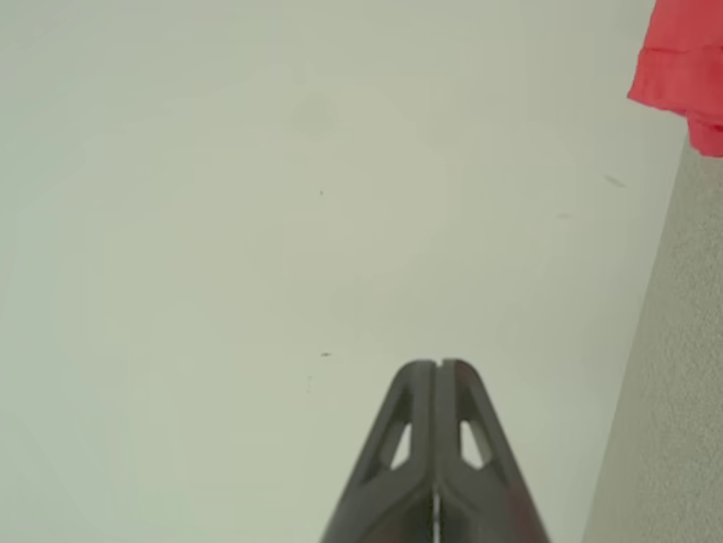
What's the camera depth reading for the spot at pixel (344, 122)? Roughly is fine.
about 0.52 metres
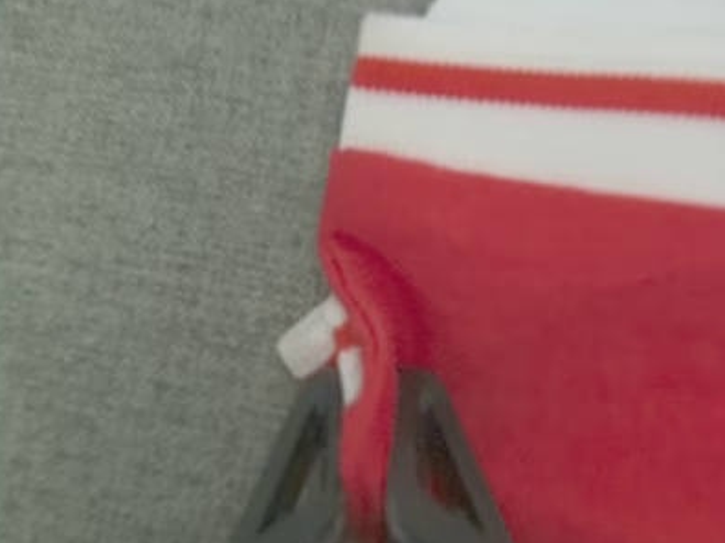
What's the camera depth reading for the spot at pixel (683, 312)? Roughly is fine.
about 0.10 metres
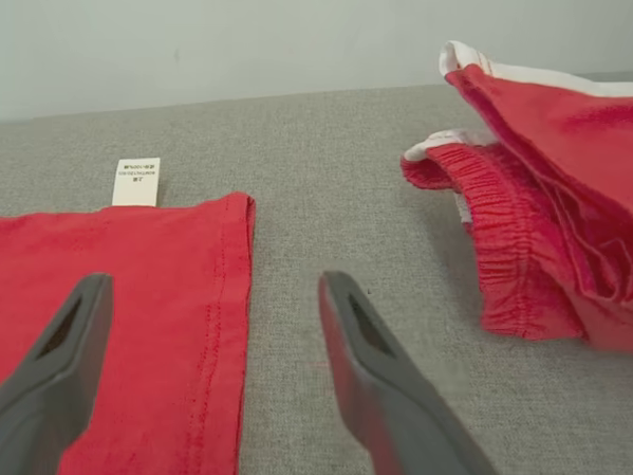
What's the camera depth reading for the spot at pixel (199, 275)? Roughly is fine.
about 0.24 metres
